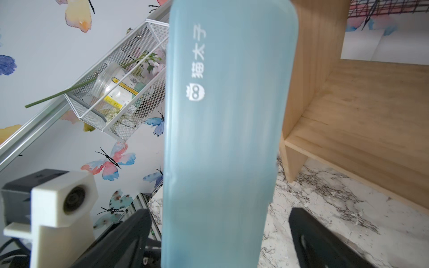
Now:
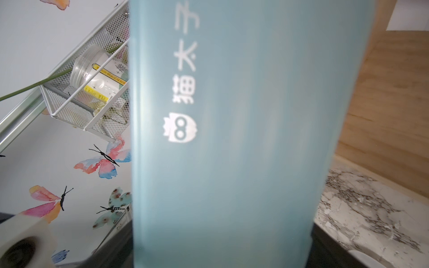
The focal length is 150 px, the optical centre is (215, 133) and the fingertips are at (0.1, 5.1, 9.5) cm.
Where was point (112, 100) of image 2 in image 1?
[126, 107]
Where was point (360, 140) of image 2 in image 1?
[318, 138]
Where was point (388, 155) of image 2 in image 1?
[337, 148]
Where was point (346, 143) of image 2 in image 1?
[308, 140]
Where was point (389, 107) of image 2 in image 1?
[339, 114]
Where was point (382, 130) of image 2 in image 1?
[333, 131]
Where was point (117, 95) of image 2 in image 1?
[130, 103]
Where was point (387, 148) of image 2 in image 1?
[336, 143]
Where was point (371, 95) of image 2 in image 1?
[328, 106]
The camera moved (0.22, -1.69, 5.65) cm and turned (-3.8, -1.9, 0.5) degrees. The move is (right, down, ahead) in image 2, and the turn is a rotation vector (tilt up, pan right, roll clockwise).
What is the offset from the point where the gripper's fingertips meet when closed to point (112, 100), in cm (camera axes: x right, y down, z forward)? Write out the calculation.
In image 1: (126, 107)
Lens distortion: small
Without the rotation = (126, 107) rotated by (3.8, 1.9, -0.5) degrees = (131, 98)
Parallax in x = 131 - 112 = 19 px
Pixels from centre = 131 - 215 = -84 px
Depth = (focal length * move right - pixels from centre * move ahead) / parallax = (150 * 0.22 - (-84) * 5.65) / 19 = (33 - (-474.6)) / 19 = 507.6 / 19 = 26.7 cm
Right of the camera ≈ -18.4 cm
Down from the camera ≈ -5.4 cm
From the fingertips = (right, down, depth) - fingertips = (-18.4, -5.4, 26.7) - (0.1, 5.1, 9.5) = (-18.5, -10.5, 17.2) cm
Between the fingers? no
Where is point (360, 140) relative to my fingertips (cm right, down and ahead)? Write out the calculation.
In image 1: (318, 138)
Lens distortion: small
Without the rotation = (318, 138) rotated by (3.8, 1.9, -0.5) degrees = (326, 127)
Parallax in x = 326 - 360 = -34 px
Pixels from centre = 326 - 215 = 111 px
Depth = (focal length * move right - pixels from centre * move ahead) / parallax = (150 * 0.22 - 111 * 5.65) / (-34) = (33 - 627.15) / (-34) = -594.15 / (-34) = 17.5 cm
Right of the camera = (x - centre x) * depth / focal length = (360 - 215) * 17.5 / 150 = 16.9 cm
Down from the camera = (y - centre y) * depth / focal length = (140 - 133) * 17.5 / 150 = 0.8 cm
From the fingertips = (right, down, depth) - fingertips = (16.9, 0.8, 17.5) - (0.1, 5.1, 9.5) = (16.8, -4.3, 8.0) cm
Between the fingers? no
